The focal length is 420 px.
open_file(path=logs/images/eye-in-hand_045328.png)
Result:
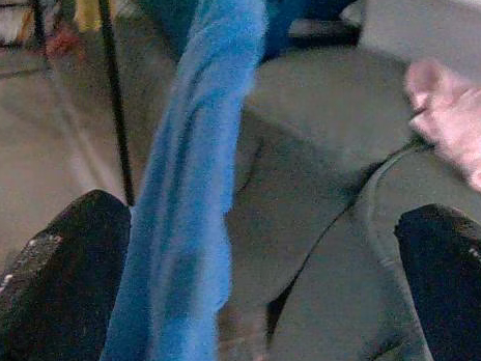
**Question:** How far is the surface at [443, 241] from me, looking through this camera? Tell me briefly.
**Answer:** Estimated at 0.083 meters.

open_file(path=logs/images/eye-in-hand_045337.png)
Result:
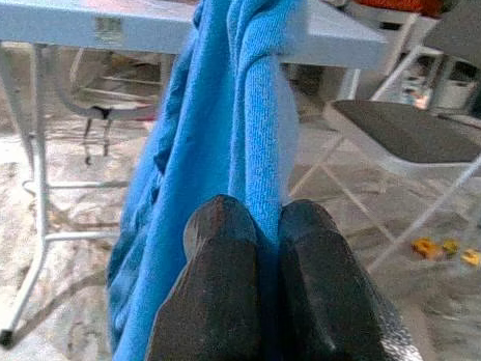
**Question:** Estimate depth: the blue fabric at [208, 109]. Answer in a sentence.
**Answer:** The camera is 0.138 meters from the blue fabric at [208, 109].

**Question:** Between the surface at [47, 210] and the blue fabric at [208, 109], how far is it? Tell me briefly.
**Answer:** About 0.949 meters apart.

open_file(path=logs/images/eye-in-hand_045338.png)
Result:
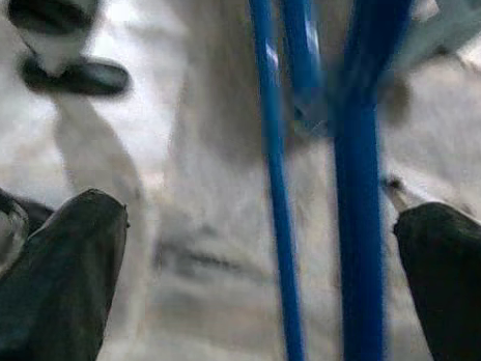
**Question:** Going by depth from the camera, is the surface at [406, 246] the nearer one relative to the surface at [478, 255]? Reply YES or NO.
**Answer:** NO

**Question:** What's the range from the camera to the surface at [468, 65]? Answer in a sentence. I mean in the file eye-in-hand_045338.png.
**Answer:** The camera is 1.016 meters from the surface at [468, 65].

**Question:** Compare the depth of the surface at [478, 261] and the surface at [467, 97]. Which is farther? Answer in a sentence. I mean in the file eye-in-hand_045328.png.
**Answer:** It would be the surface at [467, 97].

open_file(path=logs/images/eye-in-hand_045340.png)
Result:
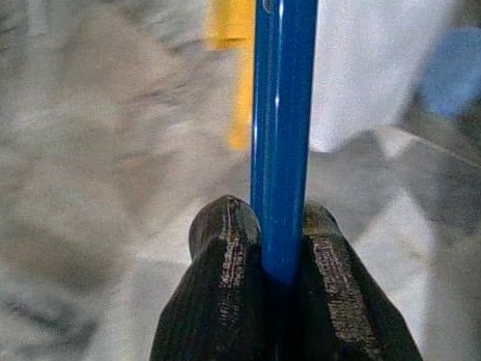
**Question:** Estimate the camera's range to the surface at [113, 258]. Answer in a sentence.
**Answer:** It's roughly 0.816 meters from the lens.

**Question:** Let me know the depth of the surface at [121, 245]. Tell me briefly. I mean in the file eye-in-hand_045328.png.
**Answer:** About 0.092 meters from the camera.

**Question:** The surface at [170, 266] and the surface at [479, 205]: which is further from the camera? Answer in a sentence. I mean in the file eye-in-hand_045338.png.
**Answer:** It would be the surface at [479, 205].

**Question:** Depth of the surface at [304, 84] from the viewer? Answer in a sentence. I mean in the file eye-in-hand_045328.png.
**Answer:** The depth is 0.512 meters.

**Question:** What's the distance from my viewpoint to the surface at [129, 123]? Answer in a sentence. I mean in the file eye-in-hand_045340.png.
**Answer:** The camera is 0.919 meters from the surface at [129, 123].

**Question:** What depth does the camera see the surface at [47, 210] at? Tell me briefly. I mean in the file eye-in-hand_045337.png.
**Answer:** Looks like 0.973 meters.

